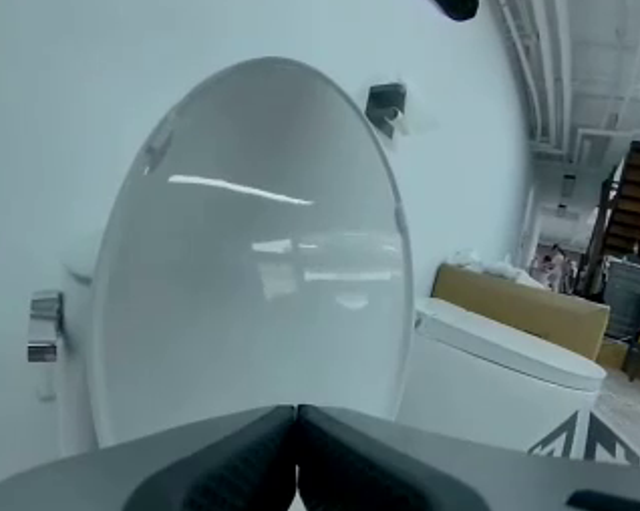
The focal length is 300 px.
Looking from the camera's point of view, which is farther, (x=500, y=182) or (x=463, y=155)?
(x=500, y=182)

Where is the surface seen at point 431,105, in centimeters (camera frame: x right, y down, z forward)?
(47.7, -63.0, 118.5)

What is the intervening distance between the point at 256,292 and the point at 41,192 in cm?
38.1

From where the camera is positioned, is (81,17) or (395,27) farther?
(395,27)

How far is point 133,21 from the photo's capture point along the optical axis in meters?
0.377

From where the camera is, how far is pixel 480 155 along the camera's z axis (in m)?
1.771

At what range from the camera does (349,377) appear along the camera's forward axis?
1.123 ft

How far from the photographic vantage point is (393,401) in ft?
1.240

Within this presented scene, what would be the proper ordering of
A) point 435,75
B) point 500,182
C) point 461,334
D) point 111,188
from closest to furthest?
1. point 111,188
2. point 461,334
3. point 435,75
4. point 500,182

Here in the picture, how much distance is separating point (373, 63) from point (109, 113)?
0.771m

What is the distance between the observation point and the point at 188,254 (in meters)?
0.206

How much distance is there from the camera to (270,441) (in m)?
0.087

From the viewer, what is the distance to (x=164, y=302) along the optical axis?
192mm

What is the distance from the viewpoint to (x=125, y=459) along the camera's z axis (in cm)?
6.1

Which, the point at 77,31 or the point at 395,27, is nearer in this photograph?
the point at 77,31

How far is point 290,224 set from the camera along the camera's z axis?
11.18 inches

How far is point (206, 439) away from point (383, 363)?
0.328 metres

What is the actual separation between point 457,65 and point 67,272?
1.766 metres

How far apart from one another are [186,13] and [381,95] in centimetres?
58.1

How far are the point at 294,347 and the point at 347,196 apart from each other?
0.173 meters

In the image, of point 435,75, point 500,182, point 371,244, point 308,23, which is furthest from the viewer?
point 500,182

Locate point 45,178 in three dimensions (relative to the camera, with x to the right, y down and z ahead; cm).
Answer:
(-39.8, -11.6, 33.9)

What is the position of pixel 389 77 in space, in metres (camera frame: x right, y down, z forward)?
(0.237, -0.591, 0.925)
